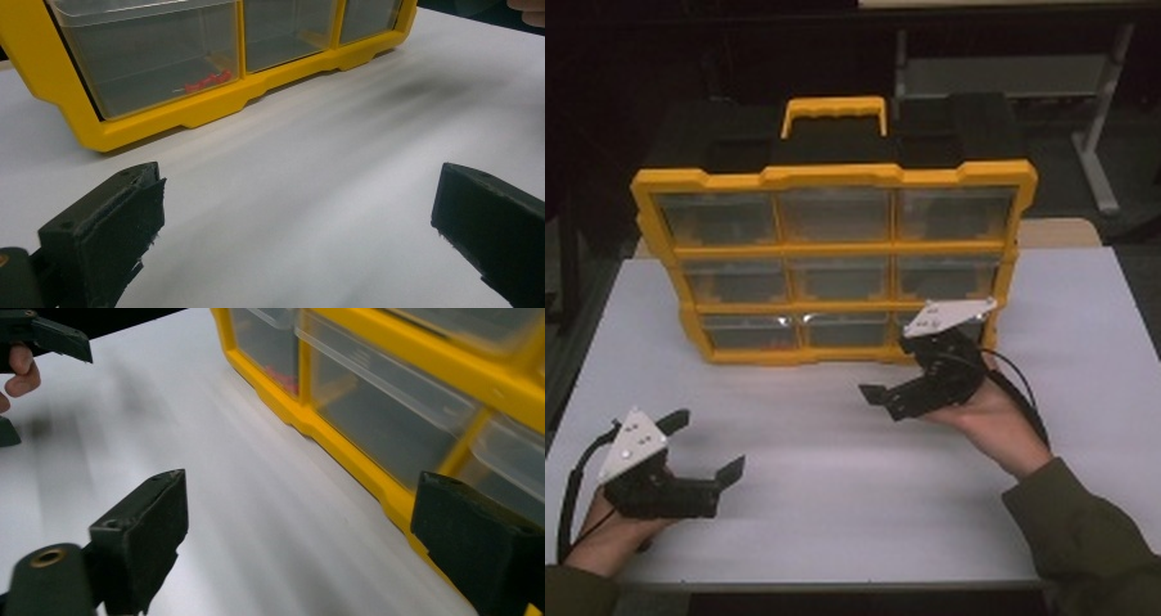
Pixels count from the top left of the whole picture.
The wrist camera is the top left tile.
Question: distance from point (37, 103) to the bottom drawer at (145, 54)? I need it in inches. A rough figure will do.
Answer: They're about 6 in apart.

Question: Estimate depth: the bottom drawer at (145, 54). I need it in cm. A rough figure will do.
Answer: 19 cm from the camera.

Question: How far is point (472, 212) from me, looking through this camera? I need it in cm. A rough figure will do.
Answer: It's about 7 cm away.

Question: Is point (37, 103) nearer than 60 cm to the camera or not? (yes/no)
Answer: yes

